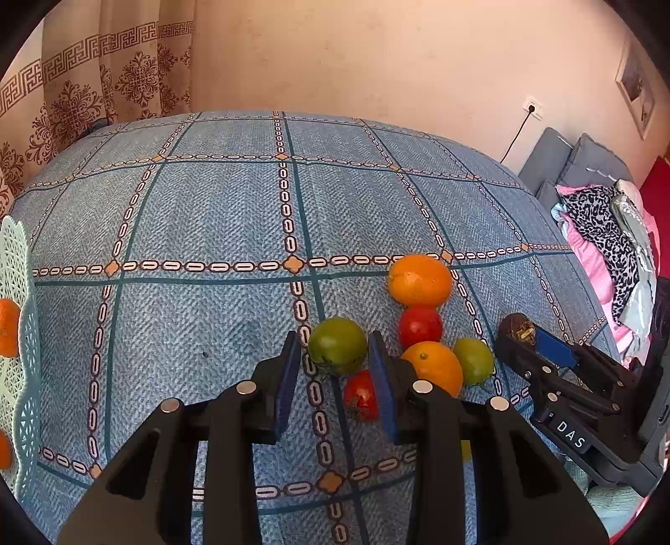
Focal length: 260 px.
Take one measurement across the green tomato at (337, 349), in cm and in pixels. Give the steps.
True size ≈ 2.8 cm
Opposite edges: (329, 373), (348, 319)
Size in pixels = √((348 − 329)² + (373 − 319)²) = 57 px
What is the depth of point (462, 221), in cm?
23.6
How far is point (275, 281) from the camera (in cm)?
15.4
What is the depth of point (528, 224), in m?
0.266
